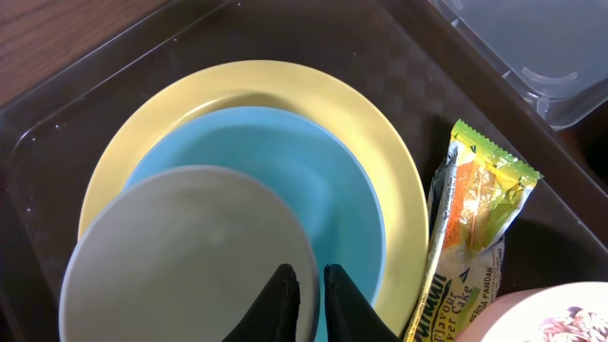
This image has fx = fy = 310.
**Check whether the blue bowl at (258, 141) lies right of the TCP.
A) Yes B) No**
B)

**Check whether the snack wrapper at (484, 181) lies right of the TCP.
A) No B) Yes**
B)

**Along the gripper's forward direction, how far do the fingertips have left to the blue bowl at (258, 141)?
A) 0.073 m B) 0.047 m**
A)

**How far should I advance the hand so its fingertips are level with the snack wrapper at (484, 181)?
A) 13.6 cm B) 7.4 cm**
B)

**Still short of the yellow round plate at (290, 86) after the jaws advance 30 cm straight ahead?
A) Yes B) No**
B)

